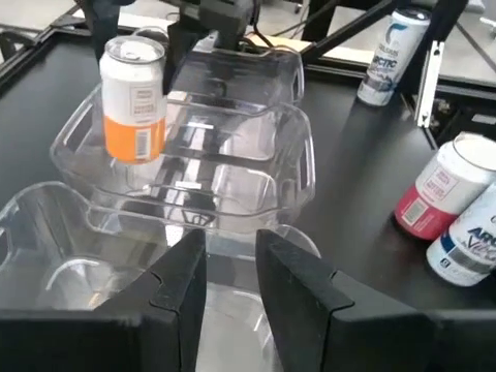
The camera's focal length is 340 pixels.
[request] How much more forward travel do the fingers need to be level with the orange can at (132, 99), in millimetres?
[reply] 225 mm
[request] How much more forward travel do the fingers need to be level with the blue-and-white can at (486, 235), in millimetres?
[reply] 191 mm
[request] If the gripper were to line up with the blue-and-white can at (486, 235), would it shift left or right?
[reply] right
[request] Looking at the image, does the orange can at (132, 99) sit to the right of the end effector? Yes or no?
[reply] no
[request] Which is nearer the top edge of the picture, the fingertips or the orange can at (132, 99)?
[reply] the orange can at (132, 99)
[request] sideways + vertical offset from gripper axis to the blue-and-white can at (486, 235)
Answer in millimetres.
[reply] 263 mm right; 95 mm down
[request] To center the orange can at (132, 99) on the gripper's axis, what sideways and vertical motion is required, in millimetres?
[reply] 77 mm left; 28 mm up
